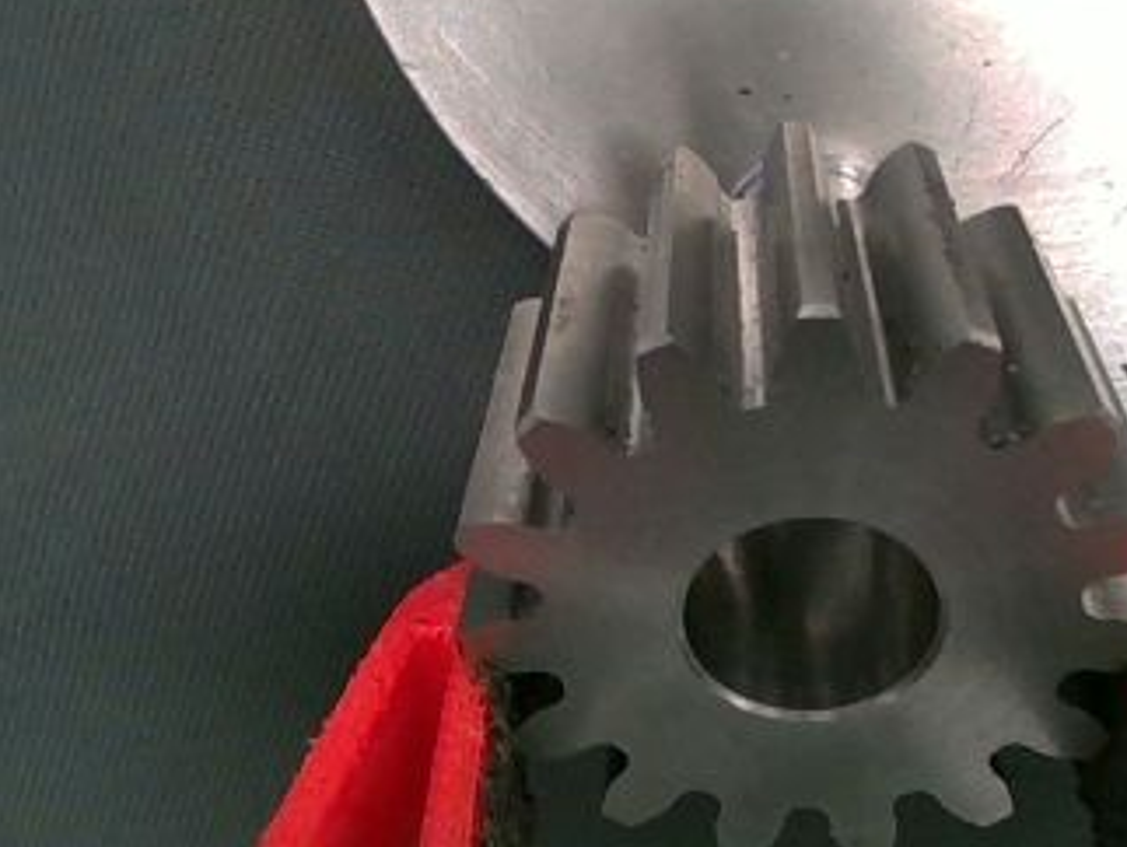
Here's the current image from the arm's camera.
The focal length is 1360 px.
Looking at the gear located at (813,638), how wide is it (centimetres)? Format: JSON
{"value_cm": 3.9}
